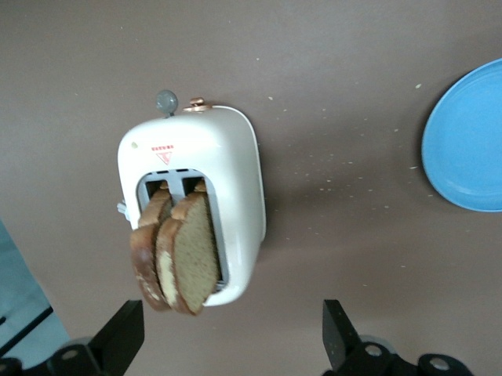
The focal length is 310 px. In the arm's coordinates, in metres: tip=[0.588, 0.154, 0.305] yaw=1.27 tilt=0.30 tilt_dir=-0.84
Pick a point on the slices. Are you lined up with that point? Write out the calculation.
Slices: pixel (180, 252)
Where the gripper would land: (279, 161)
Gap right in the picture: about -0.072 m
Gap up in the picture: about -0.030 m
Picture right, in the arm's axes = (cos(yaw), sin(yaw)) = (cos(1.27), sin(1.27)) = (0.296, 0.955)
Picture up, in the arm's axes = (-sin(yaw), cos(yaw)) = (-0.955, 0.296)
Move = gap right * picture right + gap up * picture up = -0.072 * (0.296, 0.955) + (-0.030) * (-0.955, 0.296) = (0.007, -0.078) m
New position = tip + move = (0.588, 0.154) + (0.007, -0.078) = (0.595, 0.076) m
Length of the move = sqrt(0.007^2 + (-0.078)^2) = 0.078 m
Lined up (within 0.02 m)? 0.078 >= 0.02, so no
